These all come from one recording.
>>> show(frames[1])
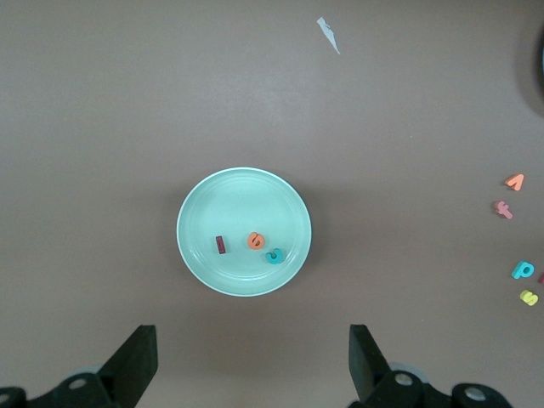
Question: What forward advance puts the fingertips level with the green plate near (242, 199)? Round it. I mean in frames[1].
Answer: 34 centimeters

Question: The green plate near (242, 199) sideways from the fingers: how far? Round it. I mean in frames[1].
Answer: Left 4 centimeters

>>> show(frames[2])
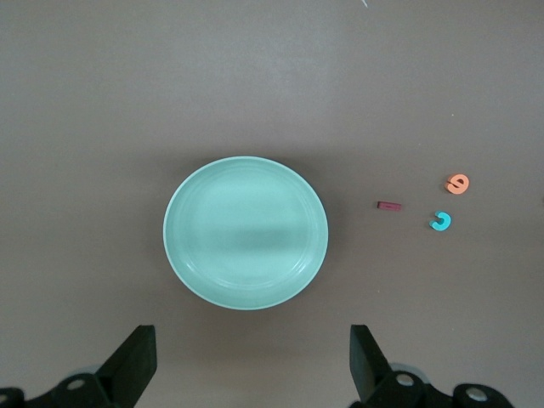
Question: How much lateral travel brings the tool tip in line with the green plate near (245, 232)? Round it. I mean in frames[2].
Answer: Left 3 centimeters

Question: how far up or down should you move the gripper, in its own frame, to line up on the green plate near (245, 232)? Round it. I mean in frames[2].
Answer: Up 1 centimeter

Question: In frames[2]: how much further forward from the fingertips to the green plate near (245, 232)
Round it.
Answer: 25 centimeters

